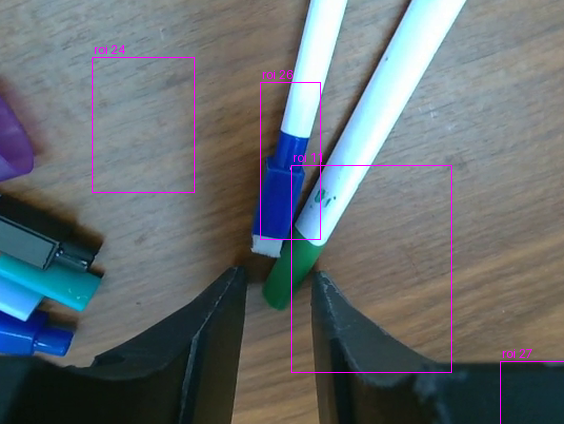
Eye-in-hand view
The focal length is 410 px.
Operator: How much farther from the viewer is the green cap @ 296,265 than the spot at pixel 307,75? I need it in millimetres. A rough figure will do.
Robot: 27
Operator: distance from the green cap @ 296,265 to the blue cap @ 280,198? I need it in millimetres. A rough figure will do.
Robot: 28
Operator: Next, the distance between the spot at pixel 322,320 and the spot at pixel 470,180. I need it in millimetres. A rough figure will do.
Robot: 79
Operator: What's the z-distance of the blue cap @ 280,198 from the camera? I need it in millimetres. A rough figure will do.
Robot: 125
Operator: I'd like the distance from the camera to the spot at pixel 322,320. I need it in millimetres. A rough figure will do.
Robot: 99
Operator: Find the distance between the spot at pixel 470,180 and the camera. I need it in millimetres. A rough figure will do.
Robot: 141
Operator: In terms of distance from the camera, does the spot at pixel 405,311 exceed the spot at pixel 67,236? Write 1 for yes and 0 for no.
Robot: 1
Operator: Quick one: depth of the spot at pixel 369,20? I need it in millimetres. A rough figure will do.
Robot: 116
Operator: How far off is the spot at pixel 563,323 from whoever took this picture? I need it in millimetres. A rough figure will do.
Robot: 174
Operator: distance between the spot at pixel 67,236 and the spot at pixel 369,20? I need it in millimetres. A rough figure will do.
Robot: 115
